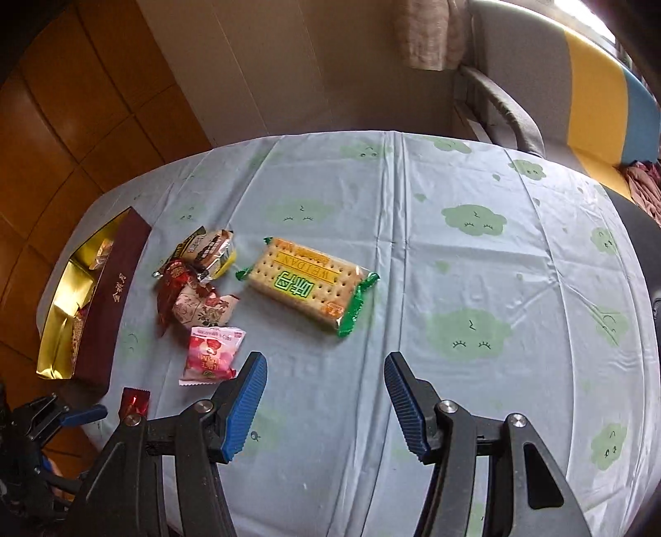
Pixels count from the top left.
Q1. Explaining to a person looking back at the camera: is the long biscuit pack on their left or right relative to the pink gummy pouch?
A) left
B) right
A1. A)

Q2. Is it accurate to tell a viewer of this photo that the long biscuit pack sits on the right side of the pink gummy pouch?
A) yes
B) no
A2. A)

